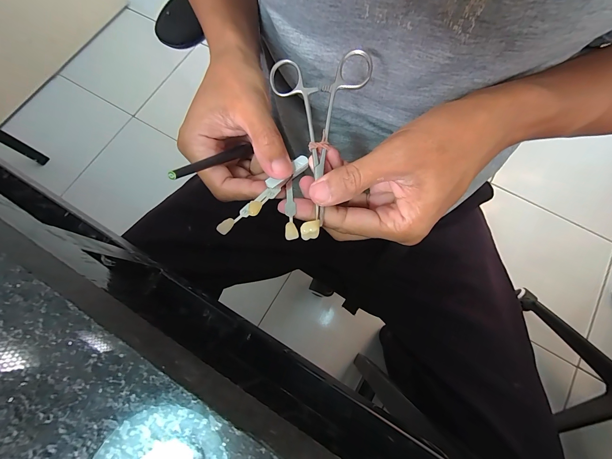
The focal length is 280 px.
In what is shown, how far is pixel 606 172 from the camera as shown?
961 millimetres

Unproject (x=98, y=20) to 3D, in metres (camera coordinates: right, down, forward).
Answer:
(-0.904, -0.914, 1.207)

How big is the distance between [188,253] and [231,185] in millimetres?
231

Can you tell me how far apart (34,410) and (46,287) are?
0.03 metres

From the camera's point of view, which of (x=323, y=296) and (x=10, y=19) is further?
(x=10, y=19)

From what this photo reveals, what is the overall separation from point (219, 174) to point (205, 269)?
0.24m

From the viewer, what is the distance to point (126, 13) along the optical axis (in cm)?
115.5

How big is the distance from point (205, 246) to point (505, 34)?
37.6cm

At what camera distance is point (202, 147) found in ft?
0.63

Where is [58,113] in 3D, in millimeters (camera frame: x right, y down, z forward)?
(-948, -446, 1060)

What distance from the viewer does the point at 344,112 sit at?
27.2 cm

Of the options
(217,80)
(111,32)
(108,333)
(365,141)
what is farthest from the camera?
(111,32)

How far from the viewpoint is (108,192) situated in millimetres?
1043

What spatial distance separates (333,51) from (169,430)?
0.26 meters

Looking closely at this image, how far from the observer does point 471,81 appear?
0.20 metres

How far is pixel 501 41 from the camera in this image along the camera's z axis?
0.17 meters

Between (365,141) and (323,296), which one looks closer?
(365,141)

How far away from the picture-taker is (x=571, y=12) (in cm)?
14.7

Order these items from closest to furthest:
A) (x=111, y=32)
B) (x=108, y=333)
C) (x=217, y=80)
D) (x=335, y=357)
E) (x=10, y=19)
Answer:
1. (x=108, y=333)
2. (x=217, y=80)
3. (x=335, y=357)
4. (x=10, y=19)
5. (x=111, y=32)

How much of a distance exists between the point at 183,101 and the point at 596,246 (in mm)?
1650

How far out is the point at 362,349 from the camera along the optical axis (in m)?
0.77

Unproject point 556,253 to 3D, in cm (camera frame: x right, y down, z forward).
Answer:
(85.5, 8.2, 94.5)

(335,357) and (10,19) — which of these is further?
(10,19)
